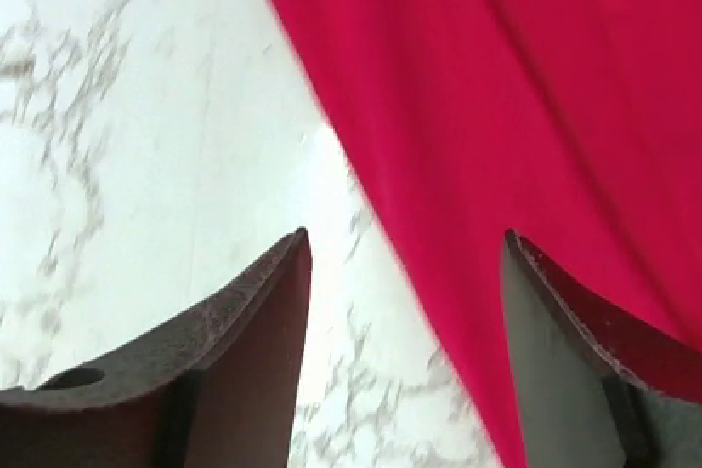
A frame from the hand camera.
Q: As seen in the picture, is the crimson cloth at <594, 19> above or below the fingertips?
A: Above.
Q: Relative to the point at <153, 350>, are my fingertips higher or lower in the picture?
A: Higher.
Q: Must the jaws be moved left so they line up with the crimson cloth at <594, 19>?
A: No.
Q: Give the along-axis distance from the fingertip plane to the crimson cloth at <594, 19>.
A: 14.2 cm.
